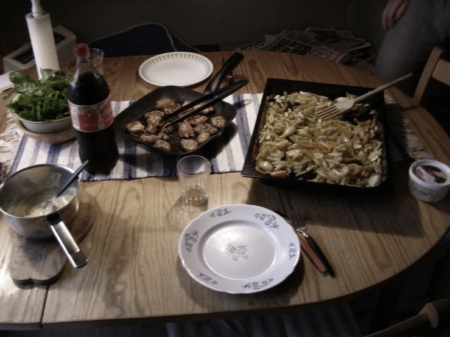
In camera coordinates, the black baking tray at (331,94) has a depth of one hundred sixty-eight centimetres.
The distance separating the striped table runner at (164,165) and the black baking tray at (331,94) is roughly forty-nine centimetres.
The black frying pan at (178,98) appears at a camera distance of one hundred seventy-one centimetres.
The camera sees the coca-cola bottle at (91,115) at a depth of one hundred thirty-seven centimetres.
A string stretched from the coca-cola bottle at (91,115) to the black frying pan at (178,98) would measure thirty-eight centimetres.
